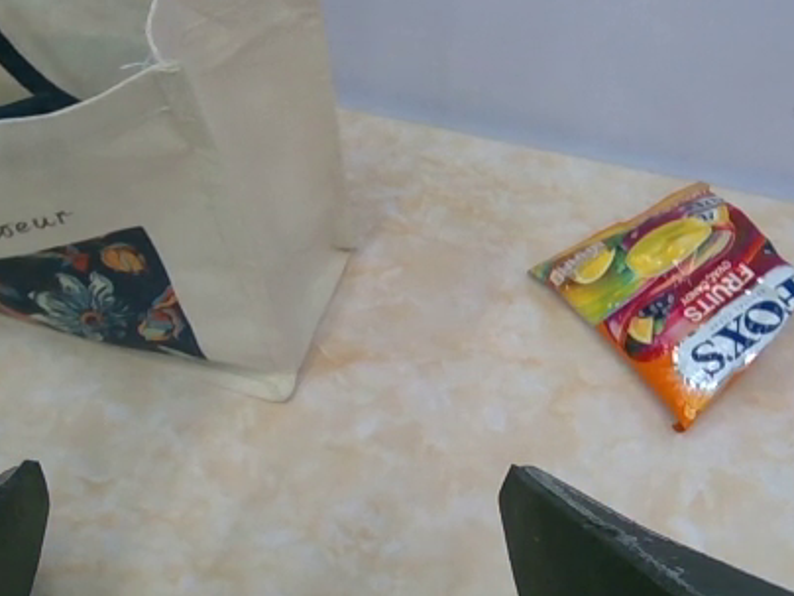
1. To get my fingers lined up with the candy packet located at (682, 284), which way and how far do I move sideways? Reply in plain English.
Looks like 248 mm to the right.
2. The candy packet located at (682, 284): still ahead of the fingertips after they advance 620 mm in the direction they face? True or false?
false
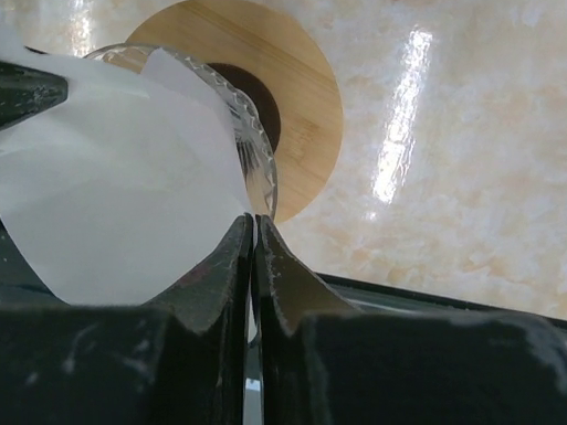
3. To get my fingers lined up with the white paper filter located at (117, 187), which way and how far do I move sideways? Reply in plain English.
Looks like 54 mm to the left.
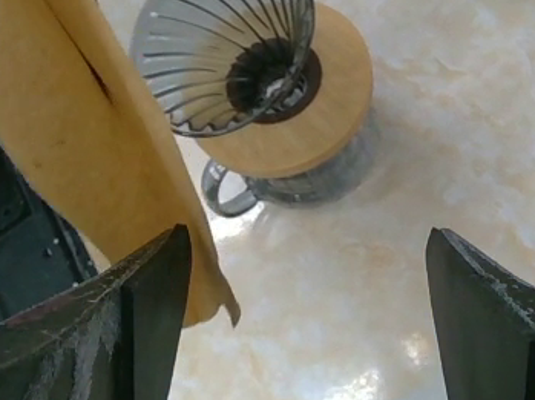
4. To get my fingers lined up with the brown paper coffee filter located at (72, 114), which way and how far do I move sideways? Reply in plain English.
Looks like 51 mm to the left.
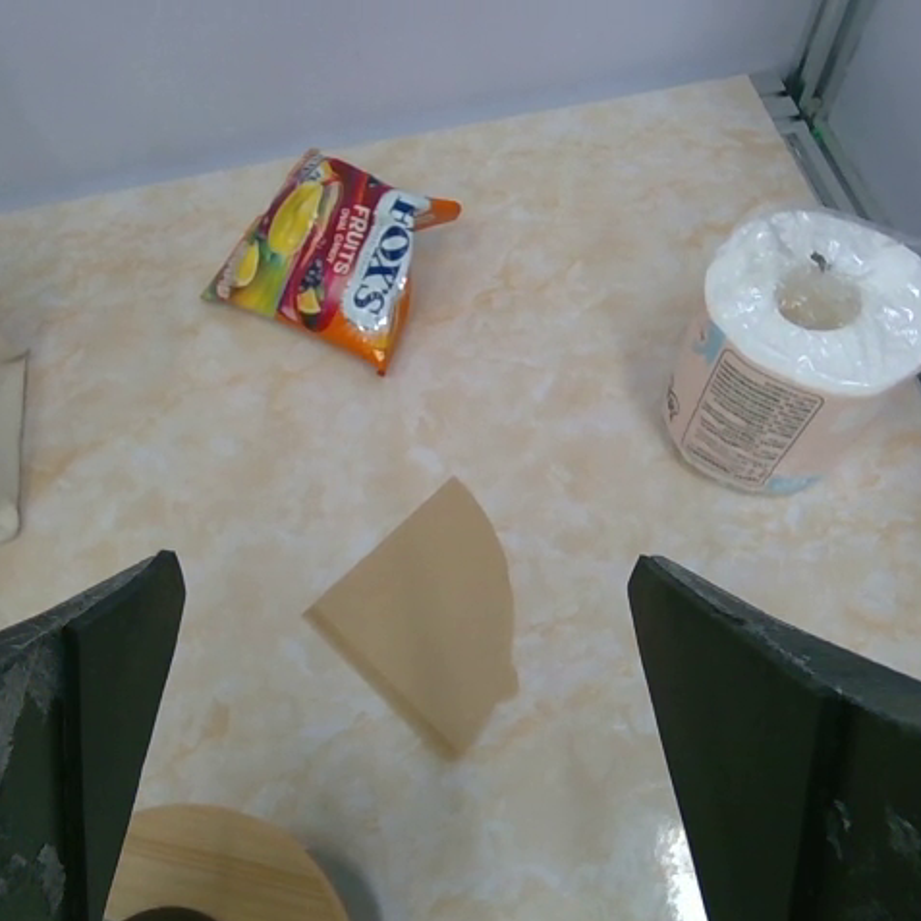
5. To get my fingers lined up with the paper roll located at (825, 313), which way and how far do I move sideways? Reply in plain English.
Looks like 192 mm to the right.
